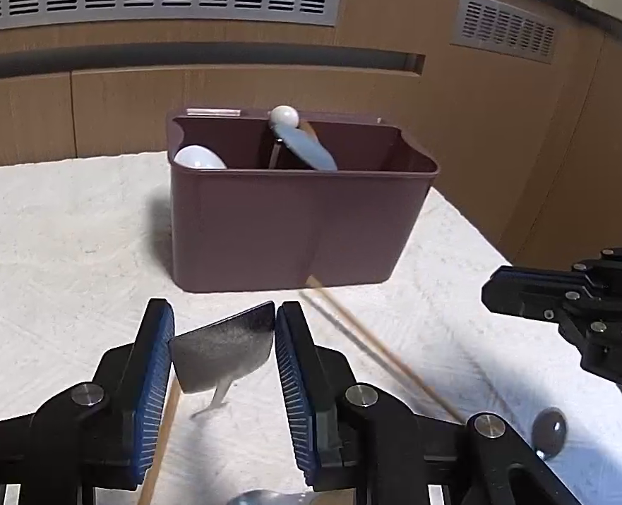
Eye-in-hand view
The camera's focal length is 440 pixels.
Between the spot at pixel (578,256) and the spot at pixel (139,264), which is at greater depth? Answer in JSON.

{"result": "spot at pixel (578,256)"}

Which is further off, the spot at pixel (392,295) or the spot at pixel (469,30)? Answer in JSON.

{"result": "spot at pixel (469,30)"}

Please tell me the depth of the spot at pixel (349,275) as seen from the camera. Measure in centimeters. Answer in JSON.

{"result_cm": 33.8}

which is nearer, the spot at pixel (542,234) or the spot at pixel (18,293)
Answer in JSON.

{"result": "spot at pixel (18,293)"}

Using depth, how far is the spot at pixel (349,275) from the spot at pixel (542,234)? Measure in centimeters. Answer in JSON.

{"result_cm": 71.1}

